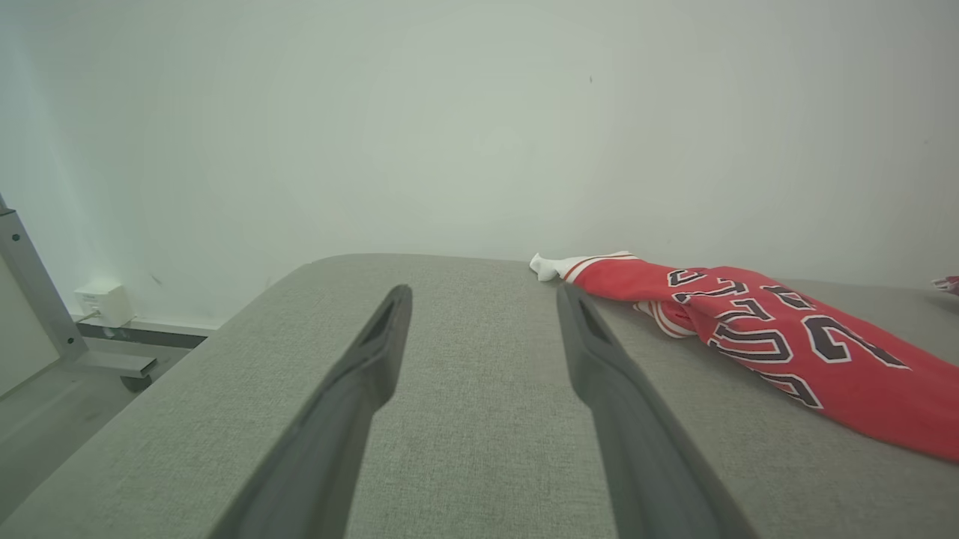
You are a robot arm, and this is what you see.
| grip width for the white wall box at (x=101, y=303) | 9.3 centimetres. |
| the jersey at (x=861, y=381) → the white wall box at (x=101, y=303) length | 119.2 centimetres. |
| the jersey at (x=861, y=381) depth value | 24.4 centimetres. |
